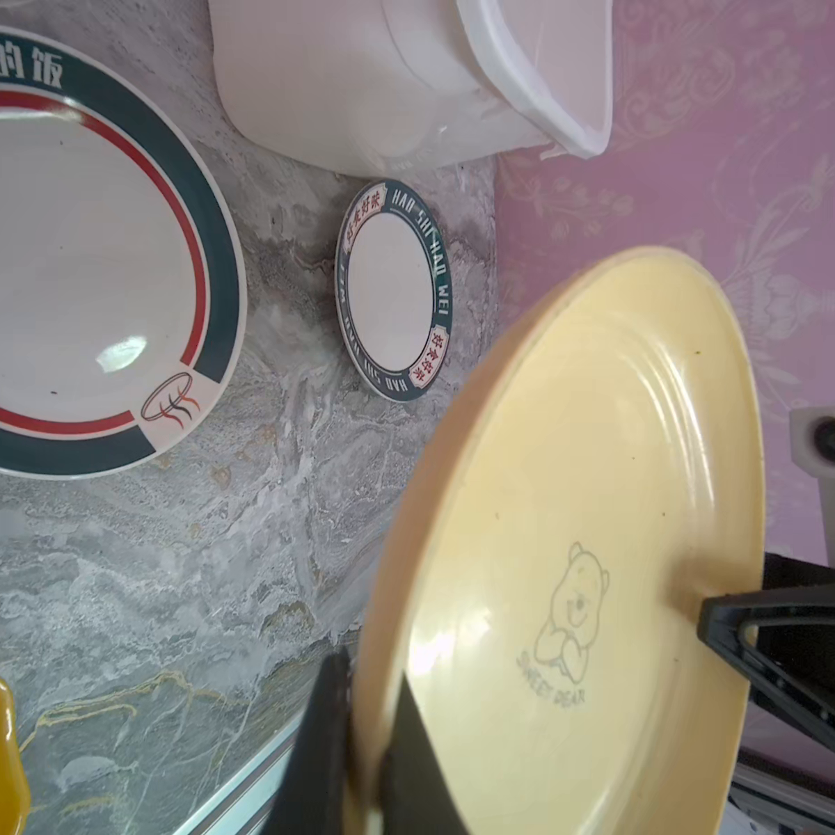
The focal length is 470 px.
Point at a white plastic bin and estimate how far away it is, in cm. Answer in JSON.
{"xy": [371, 88], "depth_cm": 25.2}
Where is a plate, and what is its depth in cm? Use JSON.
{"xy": [10, 245], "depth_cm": 20.7}
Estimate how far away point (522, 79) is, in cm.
21.0
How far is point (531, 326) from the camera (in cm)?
9.0
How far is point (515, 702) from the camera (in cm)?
12.9
